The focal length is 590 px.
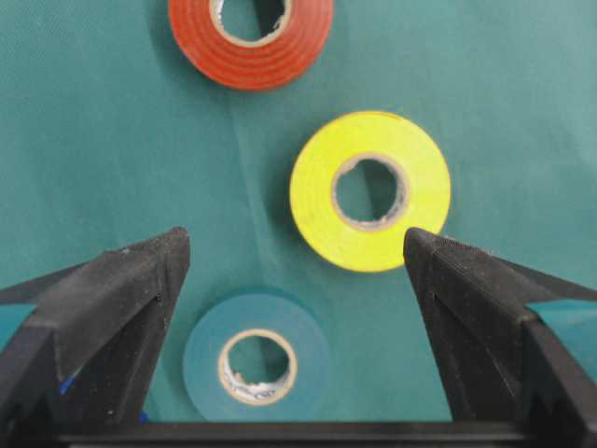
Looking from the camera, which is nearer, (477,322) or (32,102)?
(477,322)

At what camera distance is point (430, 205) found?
278mm

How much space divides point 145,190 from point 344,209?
100 millimetres

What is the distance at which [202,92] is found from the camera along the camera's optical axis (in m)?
0.29

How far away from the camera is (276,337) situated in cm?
28.3

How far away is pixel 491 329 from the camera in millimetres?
110

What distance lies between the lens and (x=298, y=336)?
0.28 metres

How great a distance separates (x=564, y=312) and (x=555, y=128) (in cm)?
22.3

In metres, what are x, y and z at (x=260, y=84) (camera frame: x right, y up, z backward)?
(-0.013, 0.062, -0.274)

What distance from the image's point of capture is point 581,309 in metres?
0.10

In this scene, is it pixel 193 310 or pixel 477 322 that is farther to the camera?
pixel 193 310

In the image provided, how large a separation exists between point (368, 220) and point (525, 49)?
114mm

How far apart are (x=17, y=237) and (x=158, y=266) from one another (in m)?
0.19

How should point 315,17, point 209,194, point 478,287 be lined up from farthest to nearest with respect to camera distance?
point 209,194 → point 315,17 → point 478,287

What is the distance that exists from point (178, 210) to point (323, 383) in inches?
4.34

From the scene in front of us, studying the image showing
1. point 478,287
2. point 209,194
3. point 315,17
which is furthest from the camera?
point 209,194

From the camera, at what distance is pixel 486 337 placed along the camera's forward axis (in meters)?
0.12

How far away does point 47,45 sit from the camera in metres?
0.29

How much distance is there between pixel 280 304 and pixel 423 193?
85 millimetres

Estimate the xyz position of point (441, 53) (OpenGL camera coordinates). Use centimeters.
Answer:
(7.5, 8.1, -29.1)

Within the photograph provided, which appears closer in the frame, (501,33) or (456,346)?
(456,346)

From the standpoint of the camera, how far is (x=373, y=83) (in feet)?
0.96

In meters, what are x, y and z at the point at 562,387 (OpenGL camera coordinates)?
(0.041, -0.025, -0.088)
